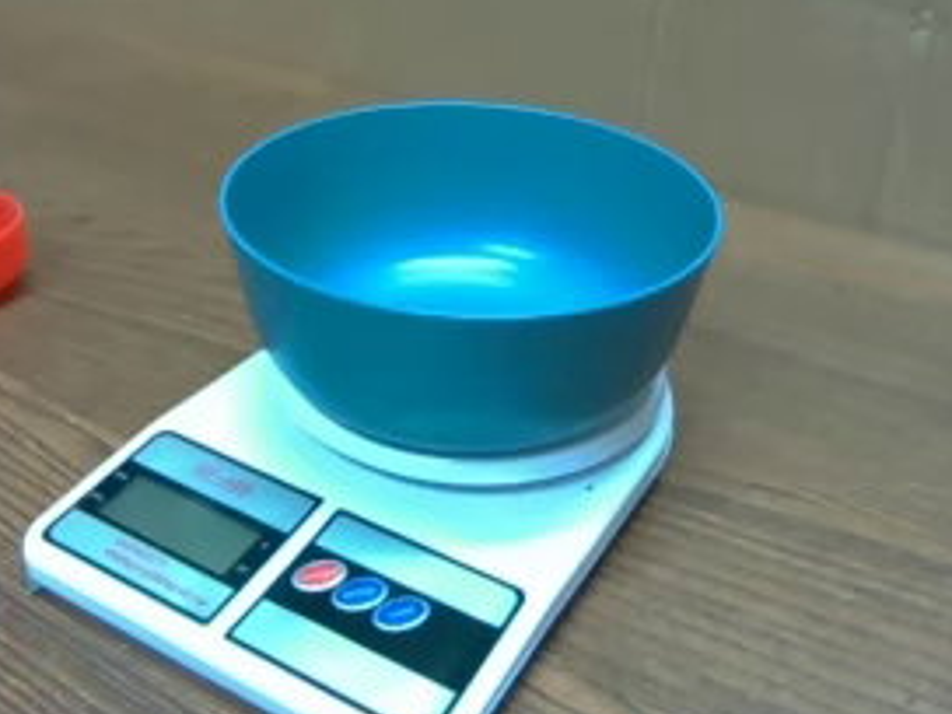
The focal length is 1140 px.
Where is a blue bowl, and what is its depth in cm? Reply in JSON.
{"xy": [474, 239], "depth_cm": 46.1}
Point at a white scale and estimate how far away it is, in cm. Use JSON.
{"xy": [351, 572], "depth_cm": 33.3}
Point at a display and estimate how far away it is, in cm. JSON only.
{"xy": [155, 512], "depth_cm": 35.1}
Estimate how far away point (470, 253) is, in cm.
46.1
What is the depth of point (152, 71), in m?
0.786
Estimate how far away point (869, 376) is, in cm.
48.9
